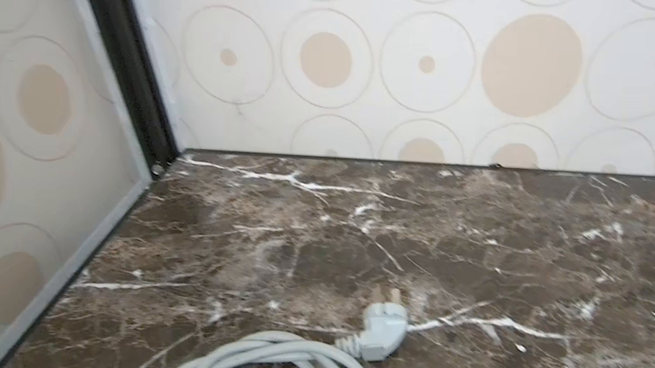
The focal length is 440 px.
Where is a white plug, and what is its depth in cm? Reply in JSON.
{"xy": [384, 336], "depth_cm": 30.0}
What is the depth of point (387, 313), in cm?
30.4
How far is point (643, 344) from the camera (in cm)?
31.9
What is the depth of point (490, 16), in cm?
45.0
